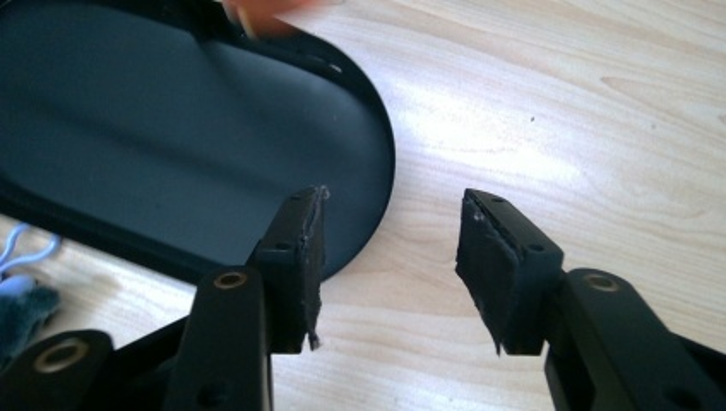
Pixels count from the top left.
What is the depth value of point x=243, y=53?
About 9.3 in.
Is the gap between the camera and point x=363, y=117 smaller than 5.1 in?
no
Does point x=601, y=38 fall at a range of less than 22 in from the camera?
yes
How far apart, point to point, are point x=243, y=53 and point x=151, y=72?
I get 2.4 in.
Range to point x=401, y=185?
Point x=401, y=185 sits about 9.1 in away.
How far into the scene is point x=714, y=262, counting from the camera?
Depth: 8.8 in.
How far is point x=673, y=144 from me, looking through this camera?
Approximately 9.1 in.
